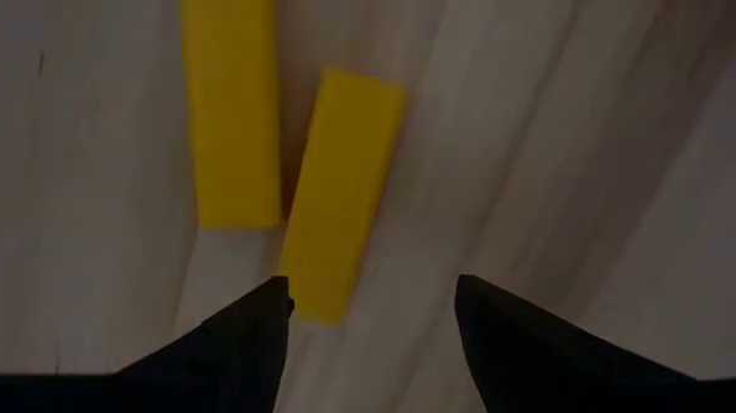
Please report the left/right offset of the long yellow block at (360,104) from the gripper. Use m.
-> Left: 0.005 m
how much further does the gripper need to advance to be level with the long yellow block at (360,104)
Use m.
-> 0.016 m
